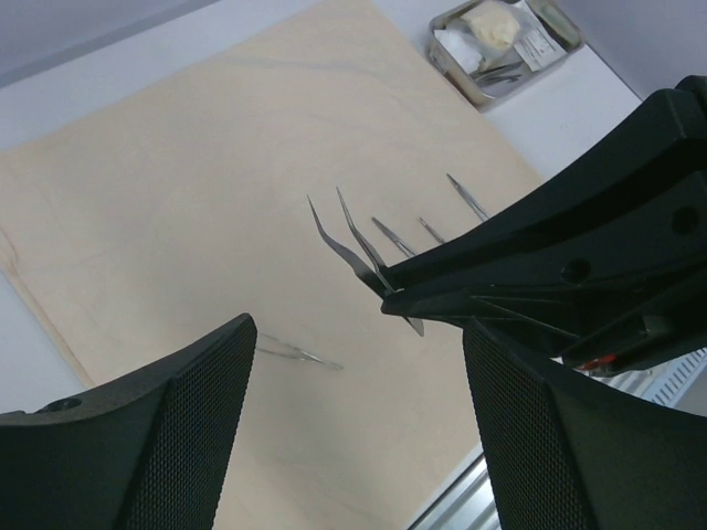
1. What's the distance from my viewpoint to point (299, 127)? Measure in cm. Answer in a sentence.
Point (299, 127) sits about 57.7 centimetres away.
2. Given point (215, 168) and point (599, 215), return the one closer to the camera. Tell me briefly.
Point (599, 215), by the look of it.
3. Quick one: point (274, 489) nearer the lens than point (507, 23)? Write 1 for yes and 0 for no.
1
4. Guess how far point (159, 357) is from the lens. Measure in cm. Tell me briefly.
Looks like 46.0 centimetres.
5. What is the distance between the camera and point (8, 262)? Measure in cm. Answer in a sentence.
It's 46.1 centimetres away.
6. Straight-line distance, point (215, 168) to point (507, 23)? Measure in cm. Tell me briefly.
About 47.2 centimetres apart.
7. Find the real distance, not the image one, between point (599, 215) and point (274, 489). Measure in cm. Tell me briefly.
~42.4 centimetres
